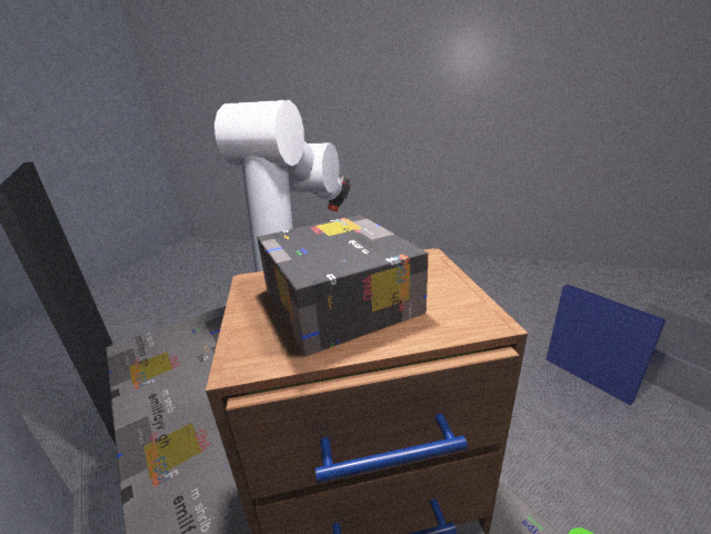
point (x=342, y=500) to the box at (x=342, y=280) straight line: 22.4 cm
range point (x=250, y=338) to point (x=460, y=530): 41.3 cm
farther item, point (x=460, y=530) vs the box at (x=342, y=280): point (x=460, y=530)
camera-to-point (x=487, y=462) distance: 37.1 cm
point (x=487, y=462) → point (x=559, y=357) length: 200.1 cm
